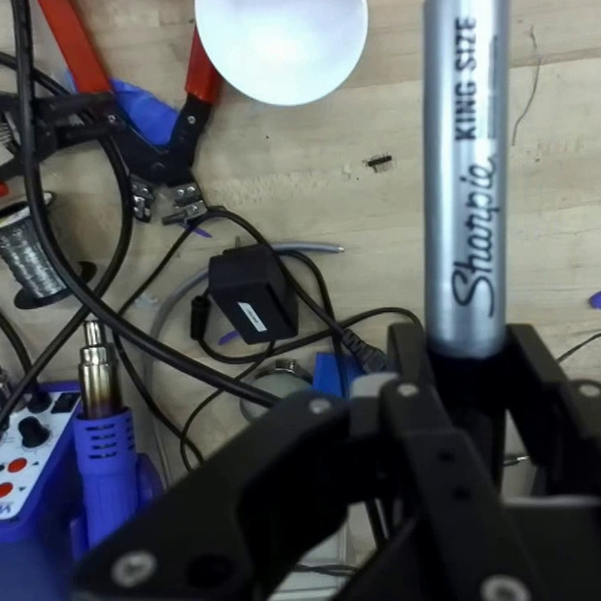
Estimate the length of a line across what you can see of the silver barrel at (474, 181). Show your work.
Physical size ≈ 1.9 cm
Edge pixels: (424, 181), (506, 181)
Apparent size = 506 - 424 = 82 px
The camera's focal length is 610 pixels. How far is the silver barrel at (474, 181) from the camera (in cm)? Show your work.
Distance from the camera = focal length * physical size / apparent size = 610 * 1.9 / 82 = 14.1 cm
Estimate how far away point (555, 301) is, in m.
0.435
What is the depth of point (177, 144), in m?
0.367
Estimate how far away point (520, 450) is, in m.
0.517
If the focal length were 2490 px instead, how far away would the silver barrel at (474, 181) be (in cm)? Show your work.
Distance from the camera = focal length * physical size / apparent size = 2490 * 1.9 / 82 = 57.7 cm
